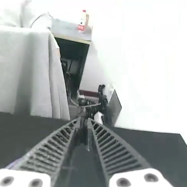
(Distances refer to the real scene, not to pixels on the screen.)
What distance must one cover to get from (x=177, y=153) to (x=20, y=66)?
26.61 inches

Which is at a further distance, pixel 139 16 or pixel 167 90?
pixel 139 16

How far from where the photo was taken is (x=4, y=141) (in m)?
0.504

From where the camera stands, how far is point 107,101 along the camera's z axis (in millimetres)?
1696

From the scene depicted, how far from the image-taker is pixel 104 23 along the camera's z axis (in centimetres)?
164.9

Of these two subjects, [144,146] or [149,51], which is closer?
[144,146]

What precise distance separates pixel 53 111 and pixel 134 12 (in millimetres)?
1072

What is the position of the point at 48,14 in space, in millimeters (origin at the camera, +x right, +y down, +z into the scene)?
(-456, -797, 1791)

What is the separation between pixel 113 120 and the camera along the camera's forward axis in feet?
4.829

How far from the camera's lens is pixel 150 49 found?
3.515ft

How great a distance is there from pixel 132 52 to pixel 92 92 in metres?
0.793

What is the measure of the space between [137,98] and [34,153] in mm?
1077

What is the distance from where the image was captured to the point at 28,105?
863mm

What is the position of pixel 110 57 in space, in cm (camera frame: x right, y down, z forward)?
(17.3, -36.8, 179.1)

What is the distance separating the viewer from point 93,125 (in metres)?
0.122

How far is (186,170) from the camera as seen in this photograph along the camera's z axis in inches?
21.19

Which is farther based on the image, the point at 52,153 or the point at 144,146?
the point at 144,146
